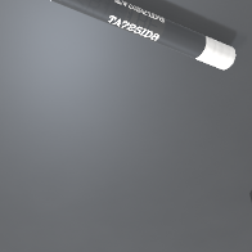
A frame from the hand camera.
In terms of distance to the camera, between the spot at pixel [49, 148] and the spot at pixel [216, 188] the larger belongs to the spot at pixel [216, 188].
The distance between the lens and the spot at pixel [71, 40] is 193 millimetres.
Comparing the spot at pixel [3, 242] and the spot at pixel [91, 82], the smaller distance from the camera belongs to the spot at pixel [91, 82].
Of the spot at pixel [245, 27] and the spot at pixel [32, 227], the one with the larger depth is the spot at pixel [32, 227].
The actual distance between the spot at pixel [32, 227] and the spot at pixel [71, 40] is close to 150 millimetres.
